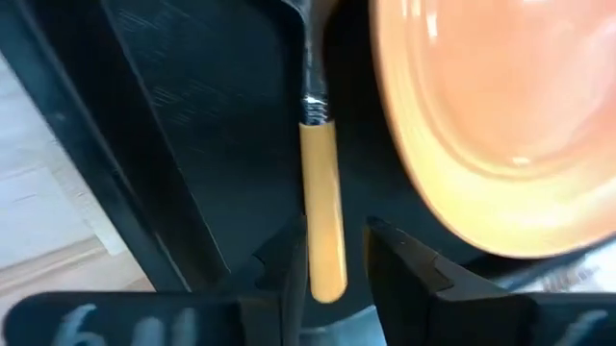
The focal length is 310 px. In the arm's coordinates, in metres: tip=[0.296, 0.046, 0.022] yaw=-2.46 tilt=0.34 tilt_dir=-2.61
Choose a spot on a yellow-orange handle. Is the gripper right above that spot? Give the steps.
Yellow-orange handle: at (321, 192)
Going straight down, the gripper lands at: (323, 209)
Error right in the picture: about 0.000 m
Error up in the picture: about 0.006 m
Picture right, in the arm's axes = (cos(yaw), sin(yaw)) = (cos(-2.46), sin(-2.46)) = (-0.777, -0.630)
Picture up, in the arm's axes = (-sin(yaw), cos(yaw)) = (0.630, -0.777)
Move = error right * picture right + error up * picture up = 0.000 * (-0.777, -0.630) + 0.006 * (0.630, -0.777) = (0.004, -0.005) m
Target = tip + move = (0.296, 0.046) + (0.004, -0.005) = (0.300, 0.041) m
Length of the move = sqrt(0.004^2 + (-0.005)^2) = 0.006 m
Lined up (within 0.02 m)? 0.006 < 0.02, so yes
